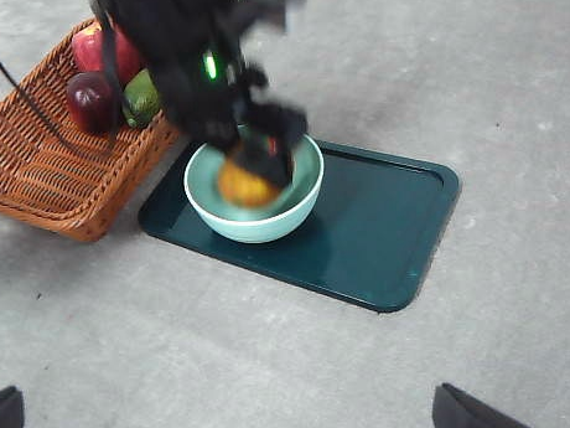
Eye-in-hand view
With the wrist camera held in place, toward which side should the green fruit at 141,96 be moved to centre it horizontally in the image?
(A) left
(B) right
B
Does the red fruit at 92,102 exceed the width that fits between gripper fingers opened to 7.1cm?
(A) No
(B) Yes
A
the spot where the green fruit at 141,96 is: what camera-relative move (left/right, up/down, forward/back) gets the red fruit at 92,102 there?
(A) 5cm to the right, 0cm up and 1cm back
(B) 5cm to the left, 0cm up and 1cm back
A
